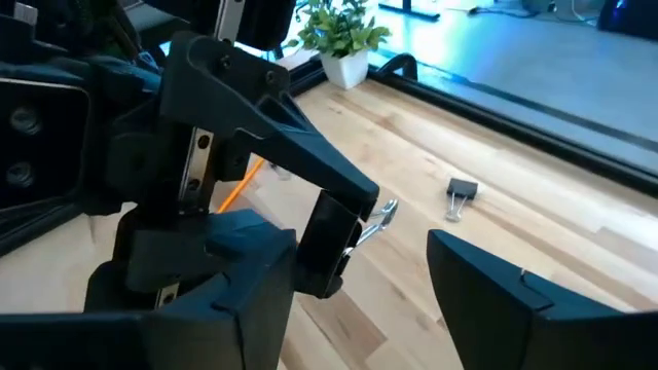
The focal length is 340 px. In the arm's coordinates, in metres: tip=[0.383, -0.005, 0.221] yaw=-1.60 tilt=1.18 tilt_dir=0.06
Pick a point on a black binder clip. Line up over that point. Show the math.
Black binder clip: pixel (331, 238)
Going straight down, the gripper lands: below the picture
Error right in the picture ≈ -0.014 m
Error up in the picture ≈ 0.011 m
Picture right, in the arm's axes = (cos(yaw), sin(yaw)) = (cos(-1.60), sin(-1.60)) = (-0.029, -1.000)
Picture up, in the arm's axes = (-sin(yaw), cos(yaw)) = (1.000, -0.029)
Move = error right · picture right + error up · picture up = -0.014 · (-0.029, -1.000) + 0.011 · (1.000, -0.029) = (0.011, 0.014) m
Goal = tip + move = (0.383, -0.005) + (0.011, 0.014) = (0.394, 0.009) m
Length of the move = √(0.011² + 0.014²) = 0.018 m
Lined up to begin with (within 0.02 m)? 0.018 < 0.02, so yes
